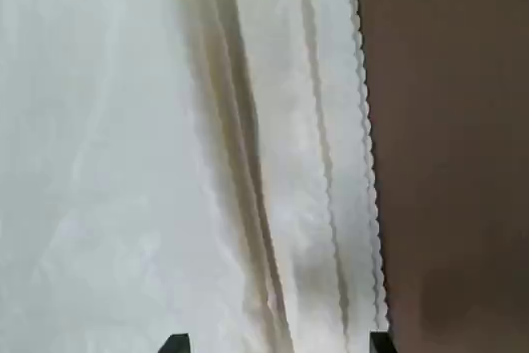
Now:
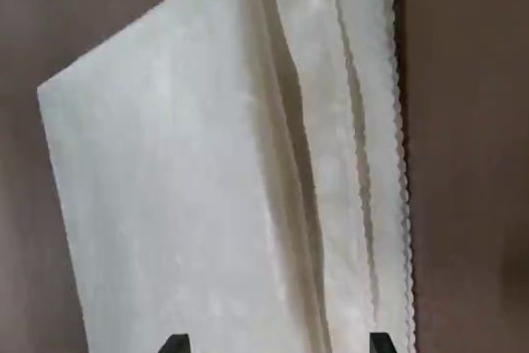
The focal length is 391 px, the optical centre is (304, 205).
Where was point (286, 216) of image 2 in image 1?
[210, 94]
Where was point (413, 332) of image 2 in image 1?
[378, 199]
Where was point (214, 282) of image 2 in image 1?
[112, 207]
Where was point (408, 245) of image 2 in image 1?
[367, 94]
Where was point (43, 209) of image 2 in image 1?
out of view
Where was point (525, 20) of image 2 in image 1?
out of view
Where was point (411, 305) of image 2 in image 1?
[374, 166]
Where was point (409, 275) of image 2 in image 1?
[370, 129]
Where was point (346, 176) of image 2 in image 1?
[287, 26]
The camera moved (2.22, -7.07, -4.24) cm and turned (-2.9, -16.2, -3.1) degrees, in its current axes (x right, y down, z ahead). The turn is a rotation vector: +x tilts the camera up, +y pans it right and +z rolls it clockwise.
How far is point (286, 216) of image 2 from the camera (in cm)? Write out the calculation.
Same point in image 1: (210, 94)
Lens distortion: small
With the camera's turn undone = (210, 94) rotated by (2.9, 16.2, 3.1) degrees = (328, 73)
Shift in y = 73 - 216 = -143 px
Pixels from centre = 73 - 205 = -132 px
Depth = (focal length × move down - pixels from centre × move ahead) / shift = (391 × (-7.07) - (-132) × (-4.24)) / (-143) = (-2764.37 - 559.68) / (-143) = -3324.05 / (-143) = 23.2 cm
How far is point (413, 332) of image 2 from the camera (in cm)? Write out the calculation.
Same point in image 1: (378, 199)
Lens distortion: small
With the camera's turn undone = (378, 199) rotated by (2.9, 16.2, 3.1) degrees = (504, 185)
Shift in y = 185 - 332 = -147 px
Pixels from centre = 185 - 205 = -20 px
Depth = (focal length × move down - pixels from centre × move ahead) / shift = (391 × (-7.07) - (-20) × (-4.24)) / (-147) = (-2764.37 - 84.8) / (-147) = -2849.17 / (-147) = 19.4 cm
